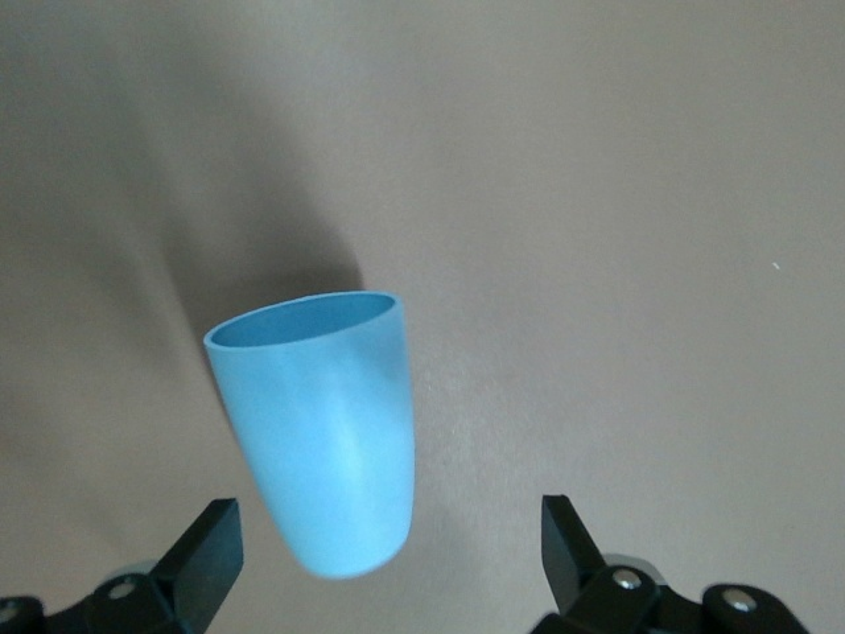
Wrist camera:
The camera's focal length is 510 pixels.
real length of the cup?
Around 0.115 meters, longest side.
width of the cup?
It measures about 0.064 meters.
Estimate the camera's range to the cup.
The depth is 0.168 meters.
